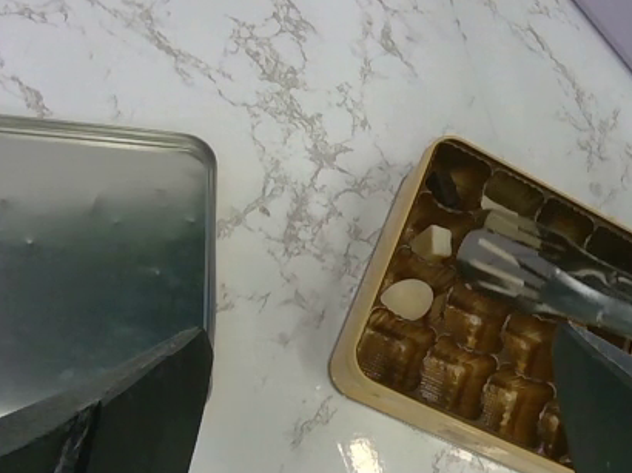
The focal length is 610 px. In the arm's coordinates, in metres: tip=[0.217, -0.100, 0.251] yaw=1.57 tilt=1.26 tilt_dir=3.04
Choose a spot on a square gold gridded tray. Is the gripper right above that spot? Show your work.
Square gold gridded tray: pixel (463, 373)
Spot straight below the gripper: (259, 434)
Offset right in the picture: about 0.125 m
Offset up in the picture: about 0.040 m
Picture right, in the arm's axes = (cos(yaw), sin(yaw)) = (cos(1.57), sin(1.57)) = (0.001, 1.000)
Picture up, in the arm's axes = (-sin(yaw), cos(yaw)) = (-1.000, 0.001)
Move = offset right * picture right + offset up * picture up = 0.125 * (0.001, 1.000) + 0.040 * (-1.000, 0.001) = (-0.040, 0.125) m
Goal = tip + move = (0.217, -0.100) + (-0.040, 0.125) = (0.177, 0.025) m
Distance to move = sqrt((-0.040)^2 + 0.125^2) = 0.131 m
Lined up (within 0.02 m)? 0.131 >= 0.02, so no
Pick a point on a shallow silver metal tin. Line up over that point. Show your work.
Shallow silver metal tin: pixel (48, 245)
Spot straight below the gripper: (259, 434)
Offset right in the picture: about -0.134 m
Offset up in the picture: about 0.104 m
Picture right, in the arm's axes = (cos(yaw), sin(yaw)) = (cos(1.57), sin(1.57)) = (0.001, 1.000)
Picture up, in the arm's axes = (-sin(yaw), cos(yaw)) = (-1.000, 0.001)
Move = offset right * picture right + offset up * picture up = -0.134 * (0.001, 1.000) + 0.104 * (-1.000, 0.001) = (-0.104, -0.134) m
Goal = tip + move = (0.217, -0.100) + (-0.104, -0.134) = (0.113, -0.234) m
Distance to move = sqrt((-0.104)^2 + (-0.134)^2) = 0.170 m
Lined up to begin with (within 0.02 m)? 0.170 >= 0.02, so no
